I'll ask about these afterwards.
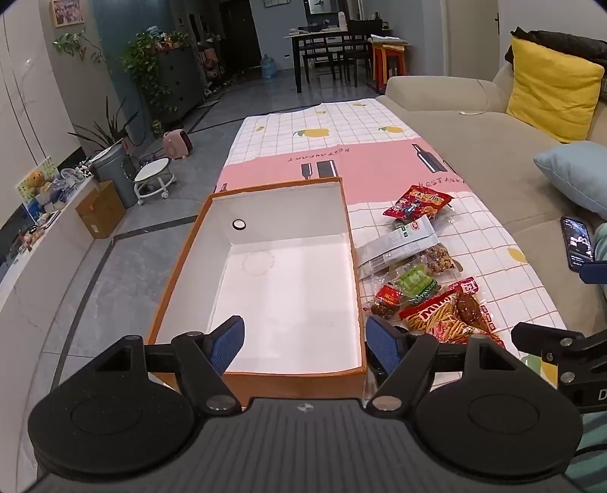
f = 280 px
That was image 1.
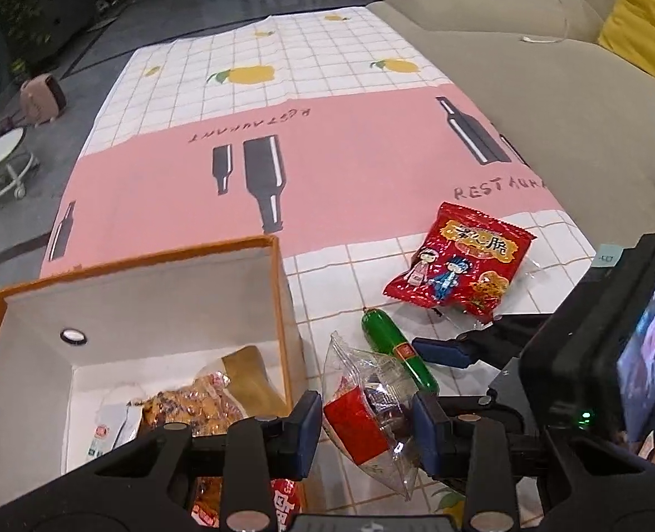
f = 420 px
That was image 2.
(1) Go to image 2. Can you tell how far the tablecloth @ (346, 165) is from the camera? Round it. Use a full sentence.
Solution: Relative to the camera, the tablecloth @ (346, 165) sits at a depth of 46 cm.
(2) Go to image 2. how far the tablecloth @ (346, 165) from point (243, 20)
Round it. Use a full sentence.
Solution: As the crow flies, the tablecloth @ (346, 165) to point (243, 20) is 232 cm.
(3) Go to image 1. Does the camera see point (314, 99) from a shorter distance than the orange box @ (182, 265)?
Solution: nope
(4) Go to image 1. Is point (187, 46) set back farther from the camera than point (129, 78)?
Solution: yep
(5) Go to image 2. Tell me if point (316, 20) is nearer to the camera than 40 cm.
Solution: nope
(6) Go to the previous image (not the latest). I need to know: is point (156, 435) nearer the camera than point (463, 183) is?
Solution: yep
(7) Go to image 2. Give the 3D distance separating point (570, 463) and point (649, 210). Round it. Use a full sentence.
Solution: A straight line from point (570, 463) to point (649, 210) would be 50 cm long.
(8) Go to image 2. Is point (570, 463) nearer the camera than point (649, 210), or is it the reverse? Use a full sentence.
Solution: Weighing point (570, 463) against point (649, 210) for camera distance, the nearer is point (570, 463).
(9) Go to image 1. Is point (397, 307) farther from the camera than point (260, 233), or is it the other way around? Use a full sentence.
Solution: Of the two, point (397, 307) and point (260, 233), the farther is point (260, 233).
